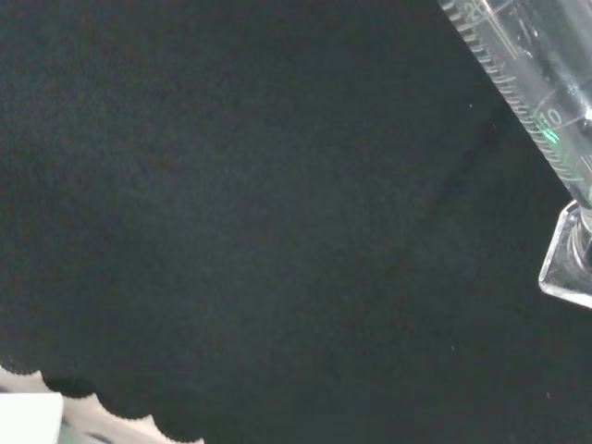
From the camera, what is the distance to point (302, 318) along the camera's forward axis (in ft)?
1.118

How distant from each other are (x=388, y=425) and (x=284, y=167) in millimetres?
182

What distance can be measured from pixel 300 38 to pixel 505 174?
134 mm

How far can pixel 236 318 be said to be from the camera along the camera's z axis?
0.340 meters

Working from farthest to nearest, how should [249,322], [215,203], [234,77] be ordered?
[249,322]
[215,203]
[234,77]

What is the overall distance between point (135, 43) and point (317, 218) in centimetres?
13.3

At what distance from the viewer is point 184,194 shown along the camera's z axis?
31.5 cm

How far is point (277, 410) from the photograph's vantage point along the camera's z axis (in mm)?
361

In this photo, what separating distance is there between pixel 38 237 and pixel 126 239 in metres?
0.049

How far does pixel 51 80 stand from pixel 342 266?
0.186m

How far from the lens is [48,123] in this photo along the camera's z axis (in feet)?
0.986

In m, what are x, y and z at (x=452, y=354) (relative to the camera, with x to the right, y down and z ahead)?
(0.095, 0.081, 0.350)

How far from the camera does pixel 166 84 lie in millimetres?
295

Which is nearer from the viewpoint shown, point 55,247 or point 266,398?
point 55,247

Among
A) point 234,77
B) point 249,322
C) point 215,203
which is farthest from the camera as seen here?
point 249,322

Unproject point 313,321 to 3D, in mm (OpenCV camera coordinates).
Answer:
(9, 60, 341)

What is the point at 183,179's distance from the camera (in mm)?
312

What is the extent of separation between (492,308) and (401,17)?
17.6 cm

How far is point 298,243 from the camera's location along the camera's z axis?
325 millimetres

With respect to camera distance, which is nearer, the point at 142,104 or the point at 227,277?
the point at 142,104

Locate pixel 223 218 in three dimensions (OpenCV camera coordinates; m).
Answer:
(-0.043, -0.002, 0.320)

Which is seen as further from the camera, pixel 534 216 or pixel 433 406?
pixel 433 406

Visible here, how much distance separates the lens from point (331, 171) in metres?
0.312
